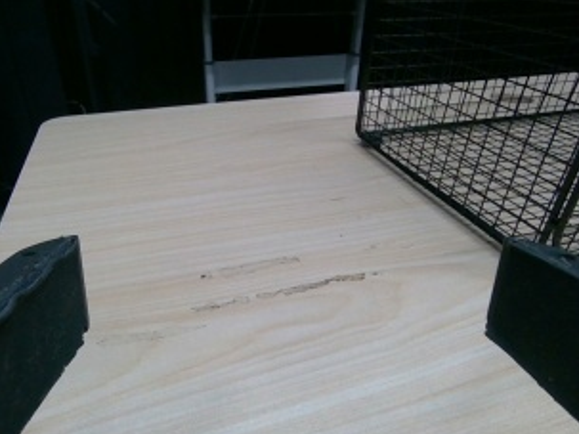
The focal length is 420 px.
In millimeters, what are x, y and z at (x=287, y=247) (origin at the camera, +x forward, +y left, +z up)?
(262, 2, -19)

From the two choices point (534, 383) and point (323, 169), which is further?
point (323, 169)

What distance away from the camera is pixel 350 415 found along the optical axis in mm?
165

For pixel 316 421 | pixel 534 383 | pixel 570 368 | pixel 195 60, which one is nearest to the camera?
pixel 570 368

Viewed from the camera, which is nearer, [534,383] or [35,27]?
[534,383]

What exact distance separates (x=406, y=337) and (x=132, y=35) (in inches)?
78.00

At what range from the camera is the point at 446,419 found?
0.546ft

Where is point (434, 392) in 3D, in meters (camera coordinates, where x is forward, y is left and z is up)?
(0.176, -0.060, -0.073)

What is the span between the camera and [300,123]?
45.2 centimetres

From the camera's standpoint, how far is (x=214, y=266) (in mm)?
243

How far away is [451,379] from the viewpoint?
0.600 ft

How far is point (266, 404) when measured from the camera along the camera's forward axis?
6.58 inches

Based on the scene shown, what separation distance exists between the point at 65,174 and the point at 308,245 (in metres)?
0.23

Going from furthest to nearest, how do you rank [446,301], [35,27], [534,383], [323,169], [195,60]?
1. [195,60]
2. [35,27]
3. [323,169]
4. [446,301]
5. [534,383]

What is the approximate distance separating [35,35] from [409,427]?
143.9 centimetres

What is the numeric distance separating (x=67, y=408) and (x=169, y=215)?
15.4 centimetres

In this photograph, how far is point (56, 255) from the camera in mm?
74

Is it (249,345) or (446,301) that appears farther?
(446,301)

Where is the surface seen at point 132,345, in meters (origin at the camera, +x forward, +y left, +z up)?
(0.189, 0.074, -0.061)

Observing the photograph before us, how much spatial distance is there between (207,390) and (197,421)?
14 millimetres

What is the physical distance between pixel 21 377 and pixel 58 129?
446 mm

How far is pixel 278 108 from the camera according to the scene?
1.629 ft

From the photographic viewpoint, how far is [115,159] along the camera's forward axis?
37.1 centimetres
